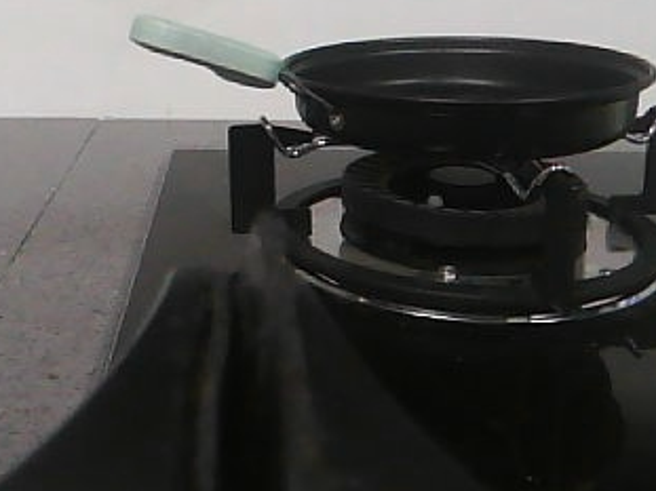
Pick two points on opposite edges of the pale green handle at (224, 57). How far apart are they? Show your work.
Actual size ≈ 6.2 cm
Opposite edges: (131, 26), (277, 75)
Size in pixels = √((277 - 131)² + (75 - 26)²) = 154 px
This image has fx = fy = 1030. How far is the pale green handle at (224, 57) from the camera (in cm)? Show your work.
Distance = focal length × actual size / size in pixels = 1030 × 6.2 / 154 = 41.5 cm
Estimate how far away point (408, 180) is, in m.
0.466
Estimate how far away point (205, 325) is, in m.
0.104
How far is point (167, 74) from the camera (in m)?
0.754
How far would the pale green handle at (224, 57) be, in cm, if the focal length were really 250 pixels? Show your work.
Distance = focal length × actual size / size in pixels = 250 × 6.2 / 154 = 10.1 cm
